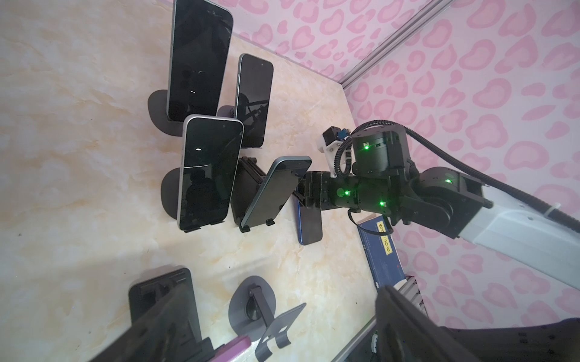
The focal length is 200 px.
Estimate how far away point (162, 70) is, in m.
0.359
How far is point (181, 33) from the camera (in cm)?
24.0
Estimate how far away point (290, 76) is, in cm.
60.2
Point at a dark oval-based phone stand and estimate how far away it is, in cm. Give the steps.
Pixel: (170, 127)
Edge pixels: (153, 92), (173, 135)
Size in the image = √((173 − 153)² + (135 − 92)²) = 47 px
Physical size ≈ 7.5 cm
Distance from the camera = focal length × physical size / size in the image = 200 × 7.5 / 47 = 31.9 cm
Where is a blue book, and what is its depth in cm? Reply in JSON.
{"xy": [387, 273], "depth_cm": 58.2}
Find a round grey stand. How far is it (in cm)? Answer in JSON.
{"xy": [246, 322], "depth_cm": 31.7}
